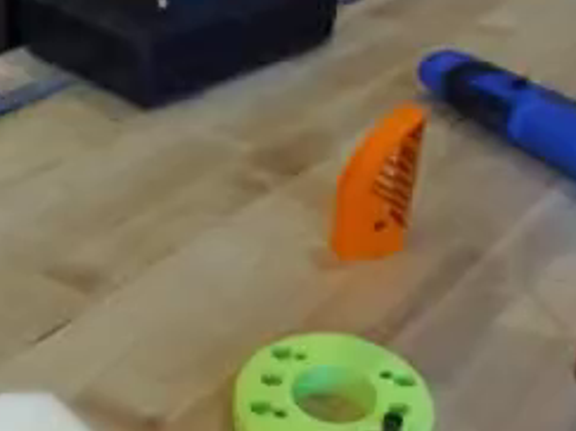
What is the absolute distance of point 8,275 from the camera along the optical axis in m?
0.472

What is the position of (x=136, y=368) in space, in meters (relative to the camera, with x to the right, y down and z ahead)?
(-0.075, 0.075, 0.416)

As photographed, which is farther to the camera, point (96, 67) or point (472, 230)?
point (96, 67)

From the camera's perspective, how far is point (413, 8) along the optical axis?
892 millimetres

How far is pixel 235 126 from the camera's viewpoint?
0.649m

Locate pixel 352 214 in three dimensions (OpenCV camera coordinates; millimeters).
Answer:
(35, 0, 494)

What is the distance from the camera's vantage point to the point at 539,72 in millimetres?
773

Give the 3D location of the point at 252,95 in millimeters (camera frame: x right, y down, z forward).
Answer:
(-29, -94, 696)

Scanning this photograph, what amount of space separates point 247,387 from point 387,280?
139mm

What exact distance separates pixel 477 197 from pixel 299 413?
0.261m

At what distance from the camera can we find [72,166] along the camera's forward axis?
0.581 metres

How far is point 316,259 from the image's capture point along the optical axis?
509mm

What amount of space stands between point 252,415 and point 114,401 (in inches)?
2.77

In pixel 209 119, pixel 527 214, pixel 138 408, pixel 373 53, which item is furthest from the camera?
pixel 373 53

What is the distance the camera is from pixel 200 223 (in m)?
0.532

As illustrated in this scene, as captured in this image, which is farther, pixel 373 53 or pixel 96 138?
pixel 373 53

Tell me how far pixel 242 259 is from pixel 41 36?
322 millimetres

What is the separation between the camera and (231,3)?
2.286 ft

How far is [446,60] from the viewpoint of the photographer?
0.690 m

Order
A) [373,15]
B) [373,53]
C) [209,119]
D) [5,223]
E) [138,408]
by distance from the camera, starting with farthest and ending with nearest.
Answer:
[373,15]
[373,53]
[209,119]
[5,223]
[138,408]

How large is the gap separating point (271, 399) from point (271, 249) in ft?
0.490

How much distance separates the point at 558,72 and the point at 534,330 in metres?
0.370
